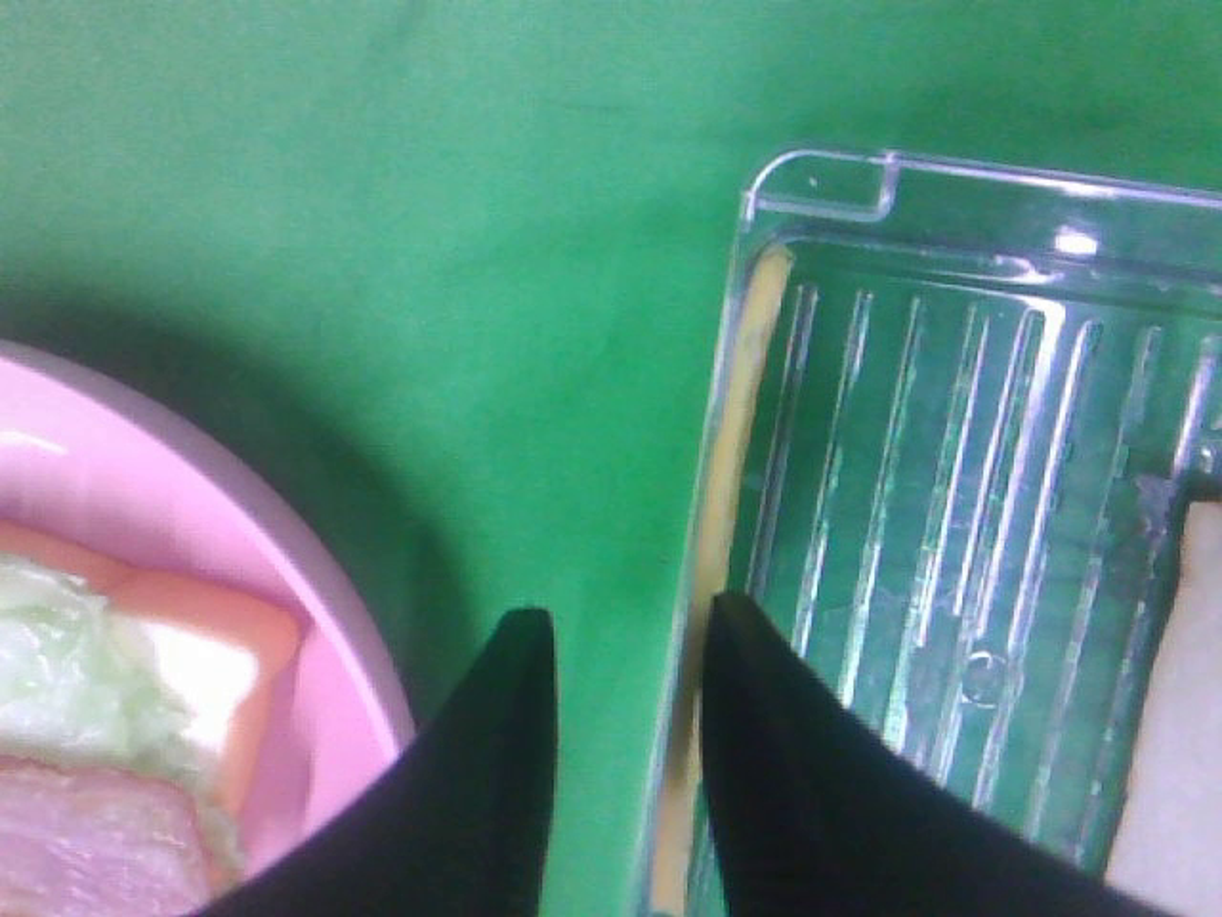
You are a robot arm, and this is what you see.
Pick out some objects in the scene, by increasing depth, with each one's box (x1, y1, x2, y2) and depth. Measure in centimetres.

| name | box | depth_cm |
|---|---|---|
| green lettuce | [0, 554, 200, 787] | 18.6 |
| light pink object | [0, 757, 210, 917] | 18.7 |
| clear plastic container | [706, 149, 1222, 871] | 19.4 |
| pink bowl | [0, 342, 412, 875] | 20.1 |

